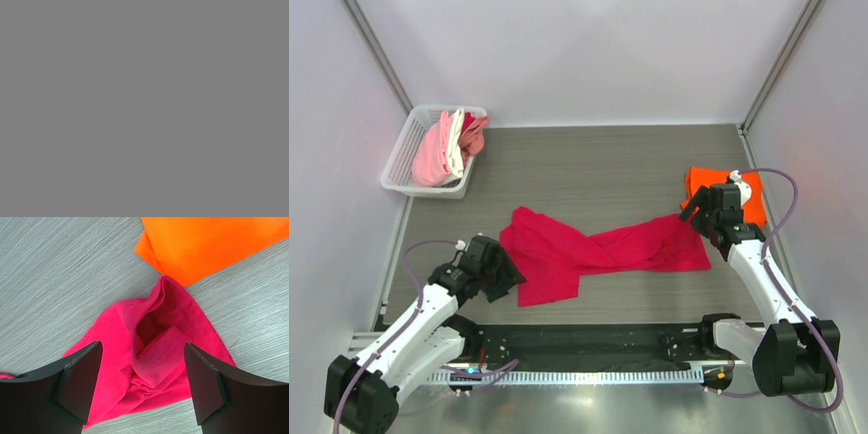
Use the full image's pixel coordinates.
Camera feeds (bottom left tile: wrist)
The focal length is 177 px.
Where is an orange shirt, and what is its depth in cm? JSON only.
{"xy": [208, 244], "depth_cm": 18.8}
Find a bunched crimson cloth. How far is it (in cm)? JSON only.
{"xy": [158, 348], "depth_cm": 21.4}
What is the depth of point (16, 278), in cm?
33.4
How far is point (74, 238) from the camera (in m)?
0.28
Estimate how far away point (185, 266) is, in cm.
20.3
